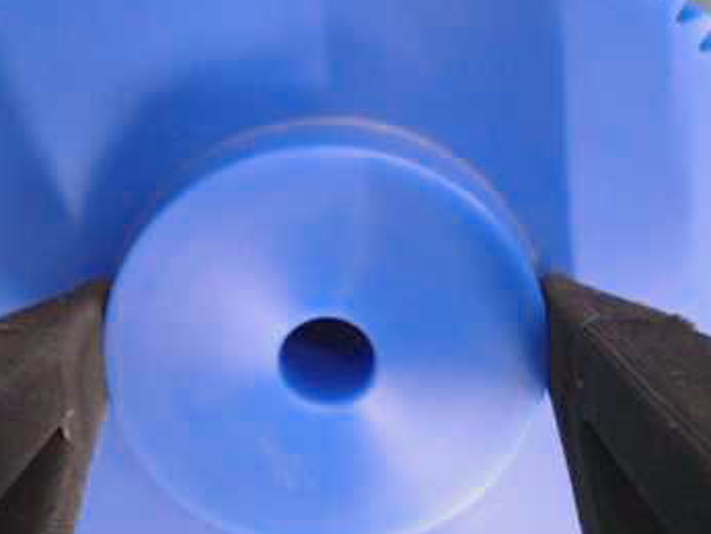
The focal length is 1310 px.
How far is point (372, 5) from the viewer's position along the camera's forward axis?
157 mm

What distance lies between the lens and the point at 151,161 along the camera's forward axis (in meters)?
0.163

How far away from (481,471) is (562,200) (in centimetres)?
3.6

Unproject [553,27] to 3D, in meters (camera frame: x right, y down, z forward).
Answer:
(0.024, -0.029, 0.160)

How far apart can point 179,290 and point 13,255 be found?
2.7 centimetres

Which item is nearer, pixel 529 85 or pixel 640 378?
pixel 640 378

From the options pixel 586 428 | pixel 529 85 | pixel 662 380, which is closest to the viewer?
pixel 662 380

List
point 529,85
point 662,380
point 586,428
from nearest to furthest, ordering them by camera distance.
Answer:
point 662,380, point 586,428, point 529,85

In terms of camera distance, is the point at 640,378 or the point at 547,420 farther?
the point at 547,420

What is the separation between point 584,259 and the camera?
0.169m

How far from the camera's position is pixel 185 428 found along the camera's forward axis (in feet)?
0.527

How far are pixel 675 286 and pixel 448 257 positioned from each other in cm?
3.7

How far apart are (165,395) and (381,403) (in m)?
0.026

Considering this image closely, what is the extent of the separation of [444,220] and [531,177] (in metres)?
0.019

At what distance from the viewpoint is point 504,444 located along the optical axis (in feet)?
0.530

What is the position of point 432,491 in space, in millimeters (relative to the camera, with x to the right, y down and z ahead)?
(10, 28, 163)

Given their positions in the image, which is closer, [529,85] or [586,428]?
[586,428]

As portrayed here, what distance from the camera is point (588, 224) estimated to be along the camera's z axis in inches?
6.60

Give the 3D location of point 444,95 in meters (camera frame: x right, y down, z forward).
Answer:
(0.011, -0.021, 0.161)

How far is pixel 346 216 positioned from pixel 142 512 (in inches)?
2.11

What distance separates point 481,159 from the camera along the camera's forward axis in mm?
163

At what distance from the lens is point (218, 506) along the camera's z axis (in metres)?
0.165

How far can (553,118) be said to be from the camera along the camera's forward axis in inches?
6.41
